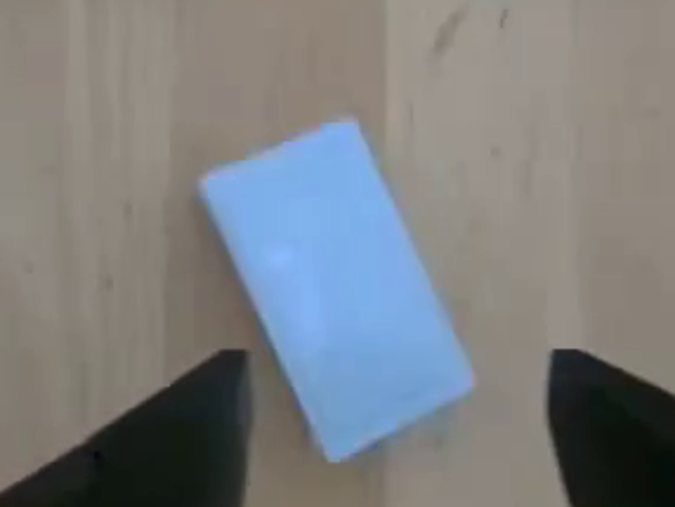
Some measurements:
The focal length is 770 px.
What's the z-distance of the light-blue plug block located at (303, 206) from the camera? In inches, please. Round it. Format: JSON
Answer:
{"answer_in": 6}
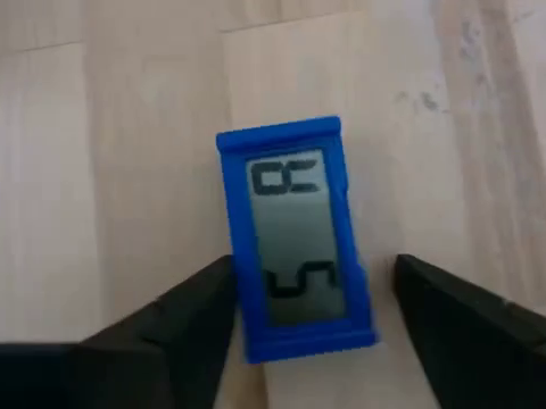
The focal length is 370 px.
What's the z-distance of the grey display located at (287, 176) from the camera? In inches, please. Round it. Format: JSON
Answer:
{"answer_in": 4}
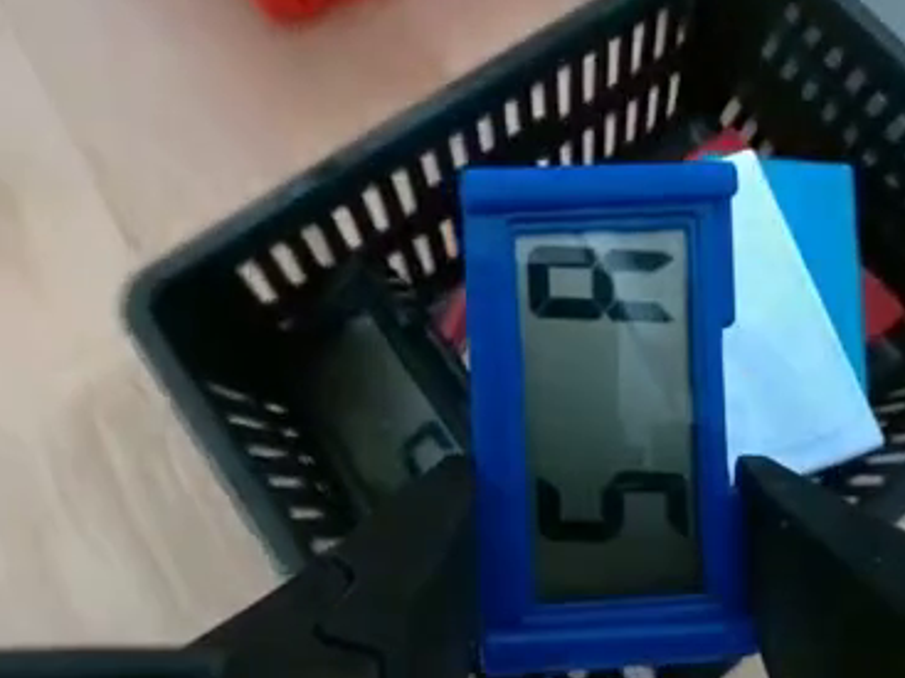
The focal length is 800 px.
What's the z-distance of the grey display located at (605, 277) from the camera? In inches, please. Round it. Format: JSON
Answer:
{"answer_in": 4}
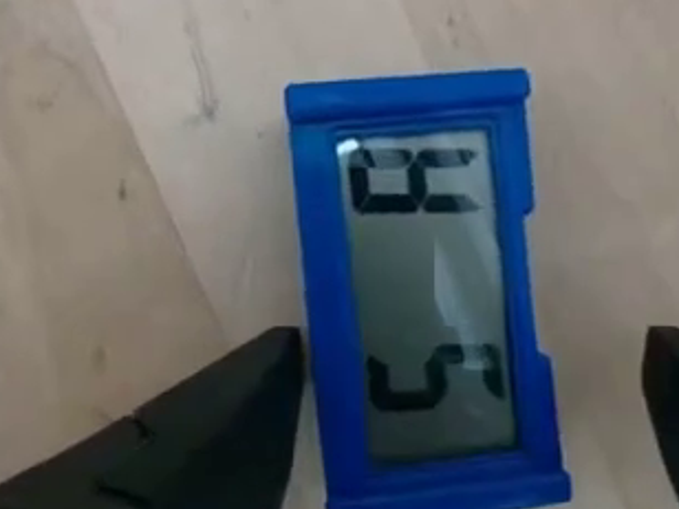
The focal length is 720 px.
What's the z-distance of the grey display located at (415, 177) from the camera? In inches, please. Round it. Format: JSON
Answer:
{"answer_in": 4}
